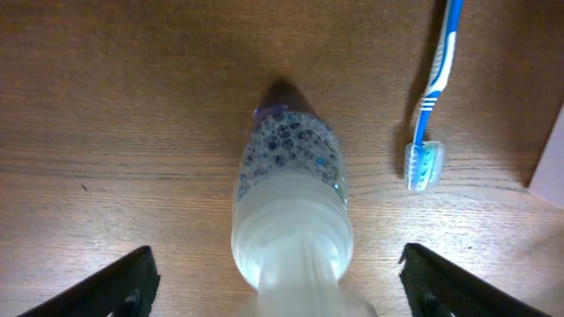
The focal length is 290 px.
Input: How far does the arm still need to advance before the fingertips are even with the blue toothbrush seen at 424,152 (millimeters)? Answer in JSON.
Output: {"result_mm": 114}
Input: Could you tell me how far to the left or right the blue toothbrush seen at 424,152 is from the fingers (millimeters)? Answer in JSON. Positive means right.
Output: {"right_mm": 101}
